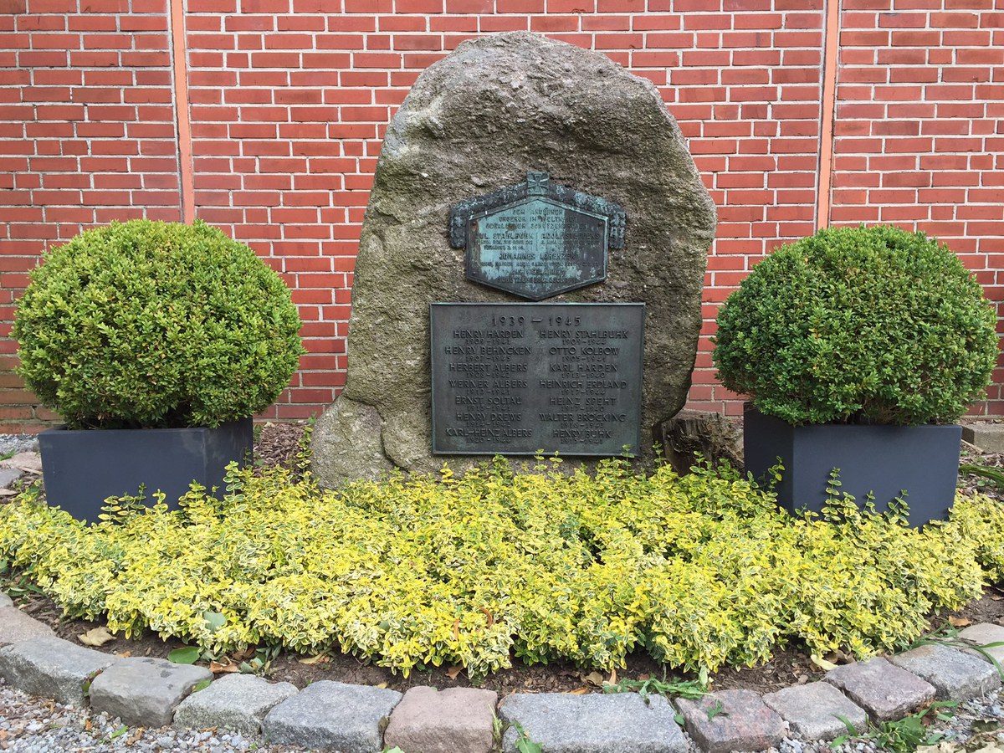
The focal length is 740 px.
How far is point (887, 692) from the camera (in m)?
2.283
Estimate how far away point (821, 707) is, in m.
2.184
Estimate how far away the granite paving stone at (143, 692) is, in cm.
227.7
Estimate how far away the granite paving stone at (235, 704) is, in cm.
220.7
